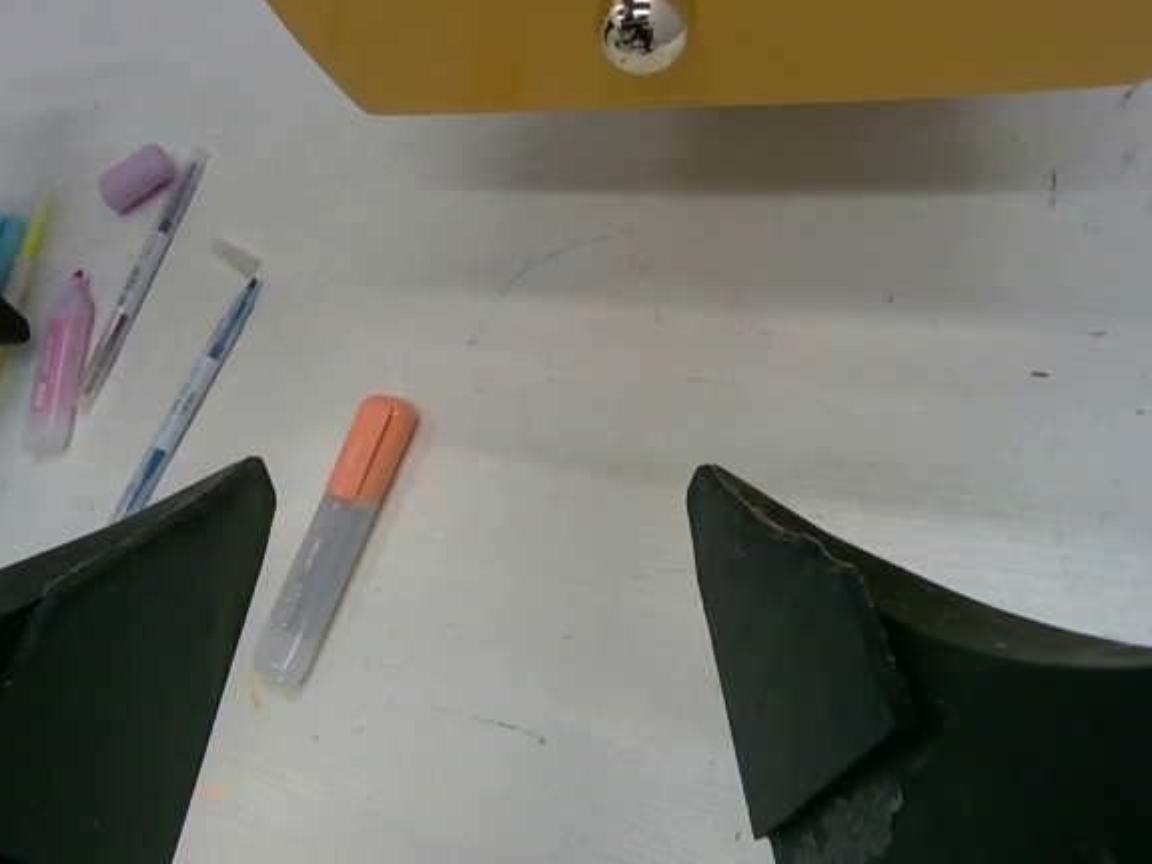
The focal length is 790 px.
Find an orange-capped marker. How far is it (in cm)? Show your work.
Location: (383, 423)
Edge pixels: (273, 683), (395, 399)
Span in pixels = √((395 - 273)² + (683 - 399)²) = 309 px
Real span ≈ 11.9 cm
Distance = focal length · real span / span in pixels = 790 · 11.9 / 309 = 30.4 cm
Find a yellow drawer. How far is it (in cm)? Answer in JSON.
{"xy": [433, 7], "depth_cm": 20.5}
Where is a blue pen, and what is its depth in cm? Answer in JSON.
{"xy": [227, 331], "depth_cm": 38.1}
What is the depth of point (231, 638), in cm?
13.1
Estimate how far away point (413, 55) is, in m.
0.224
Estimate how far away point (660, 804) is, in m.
0.246
